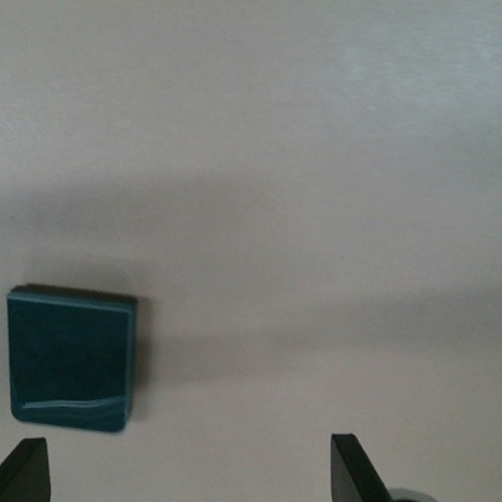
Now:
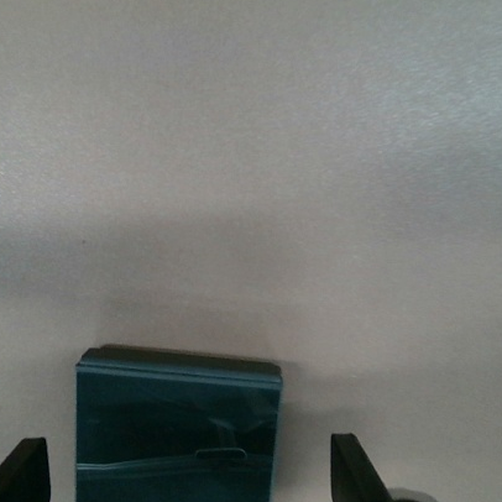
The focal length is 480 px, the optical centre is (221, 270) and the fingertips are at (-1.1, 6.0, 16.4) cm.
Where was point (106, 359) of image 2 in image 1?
[31, 293]
